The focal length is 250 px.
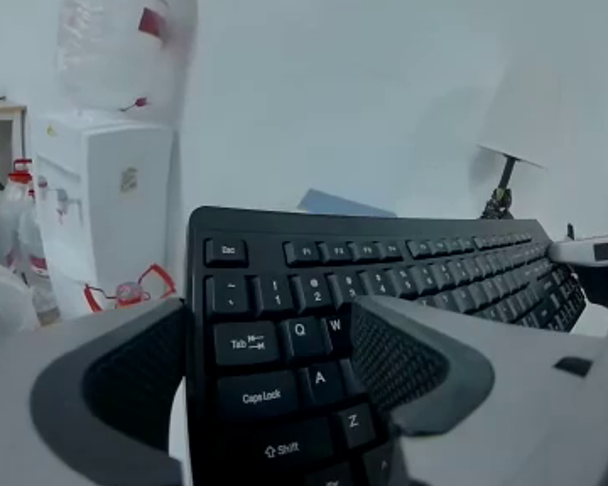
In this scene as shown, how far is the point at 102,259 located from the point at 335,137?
64.3 cm

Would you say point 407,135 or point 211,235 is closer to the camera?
point 211,235

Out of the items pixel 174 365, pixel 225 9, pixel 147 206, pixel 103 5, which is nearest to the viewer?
pixel 174 365

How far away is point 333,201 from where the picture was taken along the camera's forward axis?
1.934ft

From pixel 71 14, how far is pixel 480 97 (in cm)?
92.5

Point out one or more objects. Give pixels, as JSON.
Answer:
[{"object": "keyboard", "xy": [298, 419]}]

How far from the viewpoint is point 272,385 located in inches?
4.37

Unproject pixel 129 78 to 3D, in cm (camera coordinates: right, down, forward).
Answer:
(-42.0, -37.3, 43.7)

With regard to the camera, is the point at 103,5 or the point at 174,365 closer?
the point at 174,365

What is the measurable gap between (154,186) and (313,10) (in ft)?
2.06

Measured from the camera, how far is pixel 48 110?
0.39 metres

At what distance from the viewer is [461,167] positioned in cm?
51.8

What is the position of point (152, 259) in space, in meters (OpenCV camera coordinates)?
(-0.476, 0.070, 0.748)

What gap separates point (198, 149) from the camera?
637mm

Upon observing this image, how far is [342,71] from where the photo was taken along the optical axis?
1.567 feet

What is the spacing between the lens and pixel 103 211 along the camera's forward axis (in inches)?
19.37

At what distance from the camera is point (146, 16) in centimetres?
35.7

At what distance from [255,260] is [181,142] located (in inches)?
26.69
